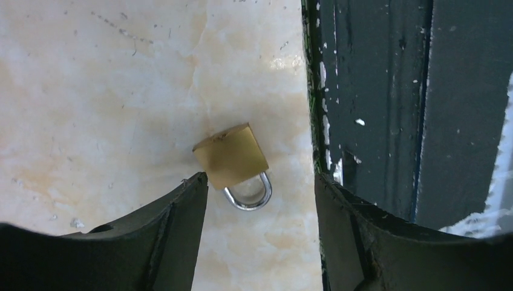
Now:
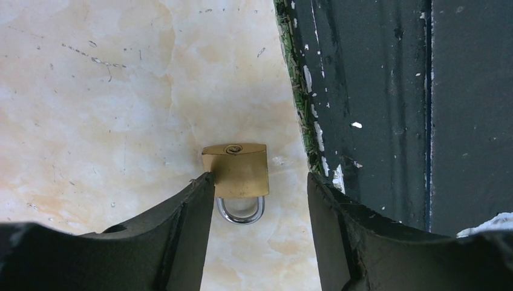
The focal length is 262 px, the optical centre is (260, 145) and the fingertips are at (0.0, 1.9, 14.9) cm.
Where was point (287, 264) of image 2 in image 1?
[280, 259]
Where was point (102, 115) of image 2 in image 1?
[118, 89]
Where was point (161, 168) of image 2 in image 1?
[170, 150]
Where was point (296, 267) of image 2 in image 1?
[288, 263]
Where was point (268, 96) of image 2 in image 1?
[285, 87]
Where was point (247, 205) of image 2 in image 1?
[253, 191]
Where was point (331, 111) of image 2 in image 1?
[340, 107]
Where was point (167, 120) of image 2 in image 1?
[185, 101]
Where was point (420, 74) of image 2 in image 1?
[416, 81]
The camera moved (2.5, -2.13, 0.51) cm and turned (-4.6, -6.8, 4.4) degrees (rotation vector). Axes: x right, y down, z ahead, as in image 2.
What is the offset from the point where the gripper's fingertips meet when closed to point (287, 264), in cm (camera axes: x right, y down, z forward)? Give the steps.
Match in image 1: (280, 259)
Lens distortion: small
Without the rotation = (280, 259) rotated by (4.6, 6.8, -4.4) degrees = (318, 234)
Parallax in x = 318 − 287 = 31 px
Pixels from centre = 318 − 260 = 58 px
Depth = (focal length × move right − pixels from centre × move ahead) / parallax = (262 × 2.5 − 58 × 0.51) / 31 = (655 − 29.58) / 31 = 625.42 / 31 = 20.2 cm
Right of the camera = (x − centre x) × depth / focal length = (287 − 260) × 20.2 / 262 = 2.1 cm
Down from the camera = (y − centre y) × depth / focal length = (264 − 145) × 20.2 / 262 = 9.2 cm
From the fingertips = (right, down, depth) − fingertips = (2.1, 9.2, 20.2) − (0.0, 1.9, 14.9) = (2.1, 7.3, 5.3) cm
Is that point where the fingertips would close? no
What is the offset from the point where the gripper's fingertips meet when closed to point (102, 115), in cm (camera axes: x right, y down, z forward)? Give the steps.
Match in image 1: (118, 89)
Lens distortion: small
Without the rotation = (118, 89) rotated by (4.6, 6.8, -4.4) degrees = (149, 80)
Parallax in x = 149 − 102 = 47 px
Pixels from centre = 149 − 260 = -111 px
Depth = (focal length × move right − pixels from centre × move ahead) / parallax = (262 × 2.5 − (-111) × 0.51) / 47 = (655 − (-56.61)) / 47 = 711.61 / 47 = 15.1 cm
Right of the camera = (x − centre x) × depth / focal length = (102 − 260) × 15.1 / 262 = -9.1 cm
Down from the camera = (y − centre y) × depth / focal length = (115 − 145) × 15.1 / 262 = -1.7 cm
From the fingertips = (right, down, depth) − fingertips = (-9.1, -1.7, 15.1) − (0.0, 1.9, 14.9) = (-9.1, -3.6, 0.2) cm
Is that point where the fingertips would close? no
